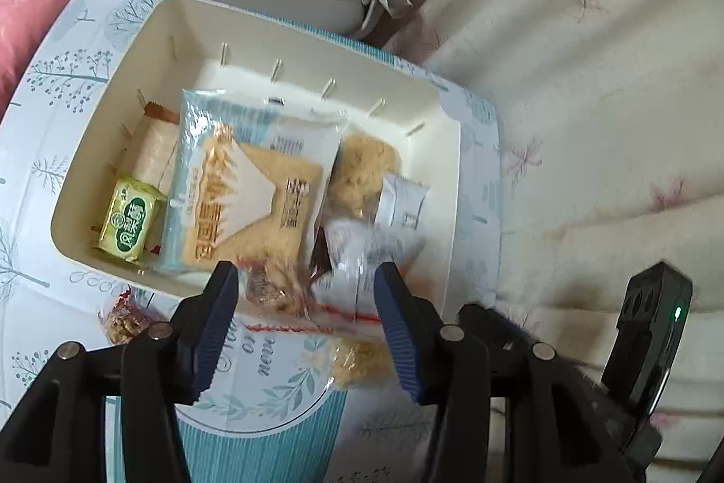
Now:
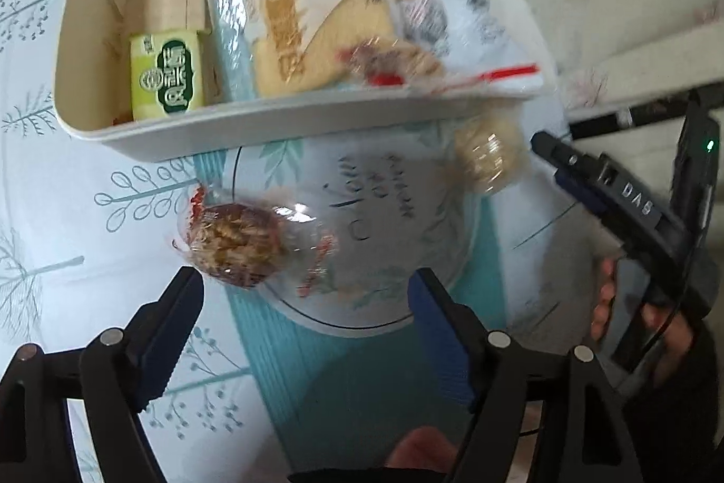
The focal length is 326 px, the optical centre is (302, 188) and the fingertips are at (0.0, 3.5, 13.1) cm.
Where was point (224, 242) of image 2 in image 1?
[123, 330]
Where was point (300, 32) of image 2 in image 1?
[217, 233]
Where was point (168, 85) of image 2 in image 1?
[125, 229]
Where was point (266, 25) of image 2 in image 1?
[196, 219]
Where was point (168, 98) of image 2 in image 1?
[122, 237]
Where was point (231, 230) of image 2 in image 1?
[131, 326]
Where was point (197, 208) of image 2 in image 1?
[122, 300]
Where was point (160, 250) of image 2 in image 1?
[91, 312]
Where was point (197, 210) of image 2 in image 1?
[121, 302]
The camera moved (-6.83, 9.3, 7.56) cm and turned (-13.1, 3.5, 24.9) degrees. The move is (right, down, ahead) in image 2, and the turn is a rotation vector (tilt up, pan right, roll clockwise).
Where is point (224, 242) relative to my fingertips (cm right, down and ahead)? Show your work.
In image 1: (123, 330)
Lens distortion: too large to triangulate
Depth by eye ~ 16.5 cm
Right of the camera ~ -4.1 cm
Down from the camera ~ 2.8 cm
From the fingertips = (right, down, depth) - fingertips = (-4.1, 2.8, 16.5) - (0.0, 3.5, 13.1) = (-4.1, -0.7, 3.4) cm
If I closed now, would that point be between the fingertips? no
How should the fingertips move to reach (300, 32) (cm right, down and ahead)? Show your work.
In image 1: (217, 233)
Lens distortion: too large to triangulate
Depth by eye ~ 15.9 cm
Right of the camera ~ -0.1 cm
Down from the camera ~ -8.3 cm
From the fingertips = (right, down, depth) - fingertips = (-0.1, -8.3, 15.9) - (0.0, 3.5, 13.1) = (-0.1, -11.8, 2.8) cm
If I closed now, would that point be between the fingertips? no
